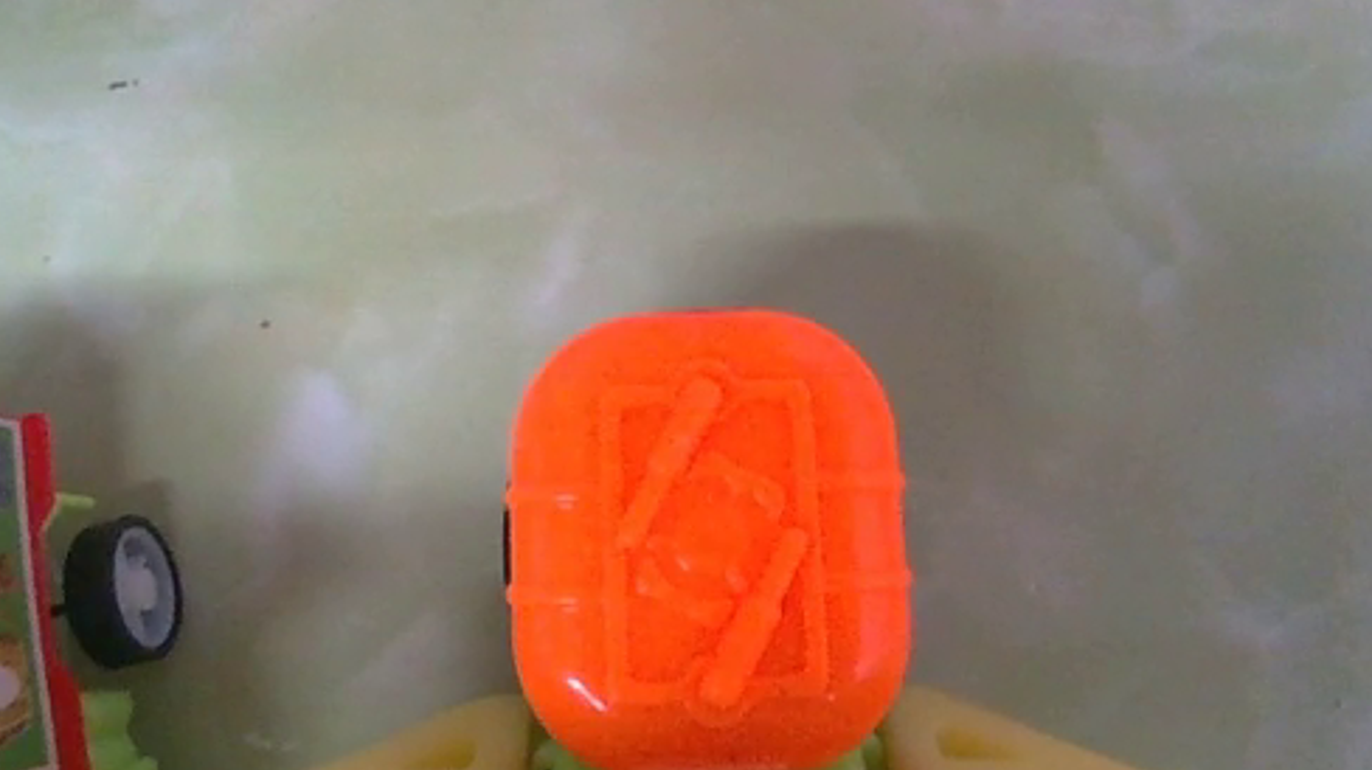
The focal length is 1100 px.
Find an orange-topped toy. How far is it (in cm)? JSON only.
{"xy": [709, 526], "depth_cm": 6.8}
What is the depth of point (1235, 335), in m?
0.10
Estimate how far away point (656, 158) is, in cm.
11.0
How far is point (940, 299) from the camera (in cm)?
10.6
